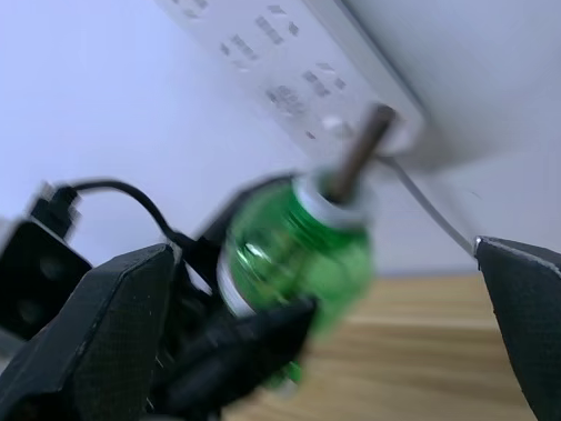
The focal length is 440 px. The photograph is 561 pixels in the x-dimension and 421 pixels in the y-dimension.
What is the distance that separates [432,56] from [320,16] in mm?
73

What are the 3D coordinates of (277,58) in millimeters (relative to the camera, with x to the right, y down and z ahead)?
(-2, -90, 257)

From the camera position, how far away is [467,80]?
0.831 feet

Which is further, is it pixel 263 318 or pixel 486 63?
pixel 486 63

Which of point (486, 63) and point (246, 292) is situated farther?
point (486, 63)

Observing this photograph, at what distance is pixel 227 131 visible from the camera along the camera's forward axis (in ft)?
1.283

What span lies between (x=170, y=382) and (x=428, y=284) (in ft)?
1.059

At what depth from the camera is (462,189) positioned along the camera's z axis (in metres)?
0.326

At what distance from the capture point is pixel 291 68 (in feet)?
0.847

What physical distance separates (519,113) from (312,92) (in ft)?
0.412

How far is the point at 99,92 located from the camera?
0.439 metres

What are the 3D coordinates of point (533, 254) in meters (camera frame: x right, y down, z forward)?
(0.048, 0.009, 0.081)

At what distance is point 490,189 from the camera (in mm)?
315

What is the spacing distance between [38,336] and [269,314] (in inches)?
2.58

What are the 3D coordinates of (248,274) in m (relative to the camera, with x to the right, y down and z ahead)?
(-0.009, 0.019, 0.126)

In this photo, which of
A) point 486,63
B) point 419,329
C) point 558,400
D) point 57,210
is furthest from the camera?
point 419,329

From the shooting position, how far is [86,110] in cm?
48.2

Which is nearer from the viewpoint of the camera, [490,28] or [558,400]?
[558,400]

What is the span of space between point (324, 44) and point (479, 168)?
14.7 centimetres

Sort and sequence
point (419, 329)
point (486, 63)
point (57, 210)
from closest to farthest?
1. point (57, 210)
2. point (486, 63)
3. point (419, 329)

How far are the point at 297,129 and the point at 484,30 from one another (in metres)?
0.129

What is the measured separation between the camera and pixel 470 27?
0.228 meters

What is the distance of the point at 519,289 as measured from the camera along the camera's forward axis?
84 mm
